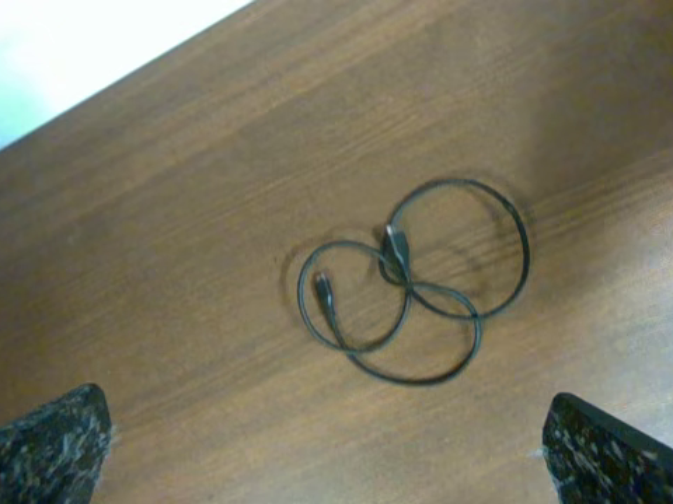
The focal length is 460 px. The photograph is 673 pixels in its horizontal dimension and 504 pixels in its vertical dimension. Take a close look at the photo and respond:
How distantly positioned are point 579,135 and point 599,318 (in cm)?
18.3

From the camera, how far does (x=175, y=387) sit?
0.509 meters

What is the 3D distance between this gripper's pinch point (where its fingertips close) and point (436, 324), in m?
0.380

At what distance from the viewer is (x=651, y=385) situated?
1.343 feet

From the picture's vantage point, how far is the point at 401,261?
474 mm

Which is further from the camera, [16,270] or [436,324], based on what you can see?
[16,270]

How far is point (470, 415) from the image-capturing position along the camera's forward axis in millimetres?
439

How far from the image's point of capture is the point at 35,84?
21.61 inches

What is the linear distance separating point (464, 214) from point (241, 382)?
0.297m

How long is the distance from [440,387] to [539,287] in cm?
13.7

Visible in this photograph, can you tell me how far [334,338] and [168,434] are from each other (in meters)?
0.217

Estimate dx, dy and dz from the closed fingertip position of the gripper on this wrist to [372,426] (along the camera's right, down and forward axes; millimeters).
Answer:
(37, 142, 362)

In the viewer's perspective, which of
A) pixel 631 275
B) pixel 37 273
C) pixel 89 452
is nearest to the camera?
pixel 89 452

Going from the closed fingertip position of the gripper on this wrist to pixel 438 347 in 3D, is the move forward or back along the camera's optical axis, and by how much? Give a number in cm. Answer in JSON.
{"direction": "forward", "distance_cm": 36.0}

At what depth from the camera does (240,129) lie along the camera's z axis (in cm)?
54.2

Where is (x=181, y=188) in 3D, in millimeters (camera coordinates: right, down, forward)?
(-186, -77, 547)

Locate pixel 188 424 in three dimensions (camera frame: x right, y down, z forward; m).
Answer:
(-0.163, 0.191, 0.499)

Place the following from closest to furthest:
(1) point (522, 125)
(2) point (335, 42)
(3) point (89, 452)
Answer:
(3) point (89, 452) < (1) point (522, 125) < (2) point (335, 42)

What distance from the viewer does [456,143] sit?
48.3cm

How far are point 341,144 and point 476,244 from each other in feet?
0.600

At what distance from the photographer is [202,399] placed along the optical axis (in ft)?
1.641

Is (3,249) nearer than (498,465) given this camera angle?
No

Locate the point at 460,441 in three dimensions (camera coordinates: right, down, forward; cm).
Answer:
(12.0, 18.3, 43.7)

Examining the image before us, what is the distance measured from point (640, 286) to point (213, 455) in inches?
18.17

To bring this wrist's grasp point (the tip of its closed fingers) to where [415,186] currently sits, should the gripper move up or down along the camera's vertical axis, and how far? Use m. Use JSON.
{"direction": "up", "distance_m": 0.103}

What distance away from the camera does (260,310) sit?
50.1 cm
